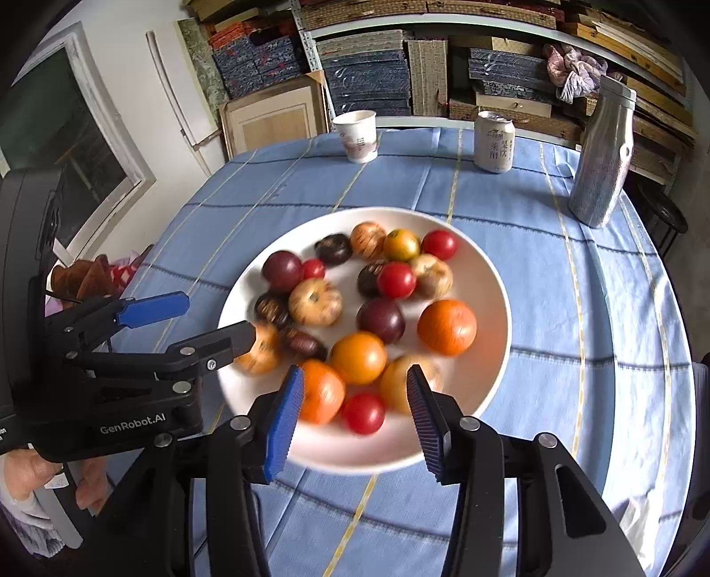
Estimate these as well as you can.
Between the tan fruit near (314, 301) and the red tomato near (363, 411), the tinier object in reality is the red tomato.
Moving the plate near (471, 375) over to the tan fruit near (314, 301) requires a horizontal shift in the frame to the left.
The vertical direction in the picture that takes the tan fruit near (314, 301) to the red tomato near (363, 411) is down.
With the plate near (471, 375) as the reference, the red tomato near (363, 411) lies to the left in the picture.
